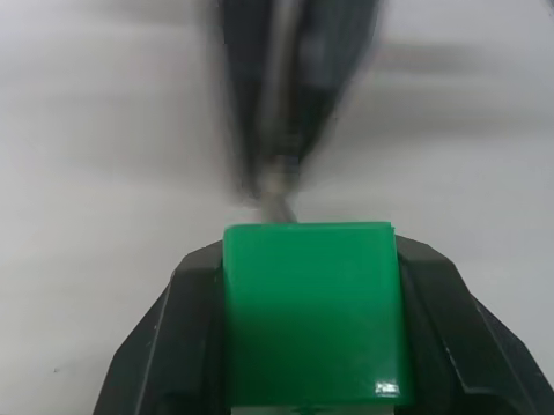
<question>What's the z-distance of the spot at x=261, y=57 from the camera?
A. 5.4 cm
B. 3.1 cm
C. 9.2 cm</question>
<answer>C</answer>
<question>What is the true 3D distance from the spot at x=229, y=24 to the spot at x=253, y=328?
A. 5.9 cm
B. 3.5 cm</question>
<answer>A</answer>
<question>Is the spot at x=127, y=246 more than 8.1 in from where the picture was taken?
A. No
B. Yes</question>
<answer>A</answer>
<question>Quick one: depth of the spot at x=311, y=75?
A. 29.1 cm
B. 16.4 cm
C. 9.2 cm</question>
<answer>C</answer>
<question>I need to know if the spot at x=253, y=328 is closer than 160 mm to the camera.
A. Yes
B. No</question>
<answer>A</answer>
